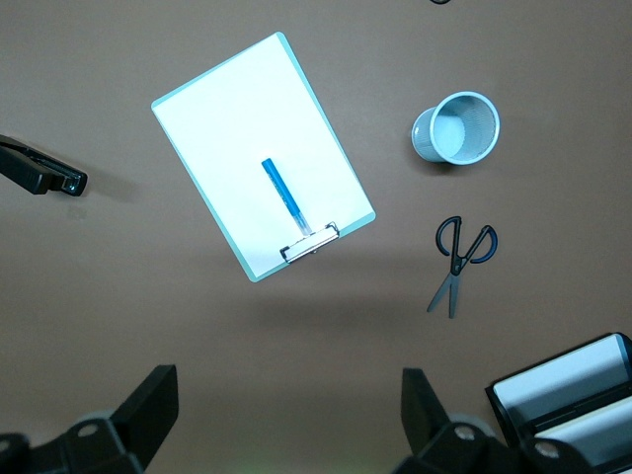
Question: Distance the end effector must still advance to come level with the blue marker at x=267, y=163? A rough figure will do.
Answer: 418 millimeters

Question: Estimate how far the blue marker at x=267, y=163 sits to the left or right of the gripper tips. A rough figure will do.
Answer: Left by 61 millimeters

Question: For the tool to point directly at the blue marker at x=267, y=163, does it move up or down in the camera picture?
Answer: Up

